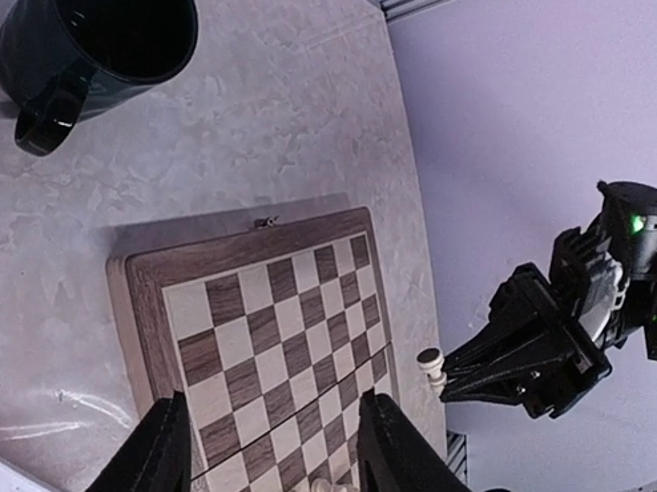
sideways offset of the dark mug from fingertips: left: 103 millimeters
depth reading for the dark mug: 268 millimeters
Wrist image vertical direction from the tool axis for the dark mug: up
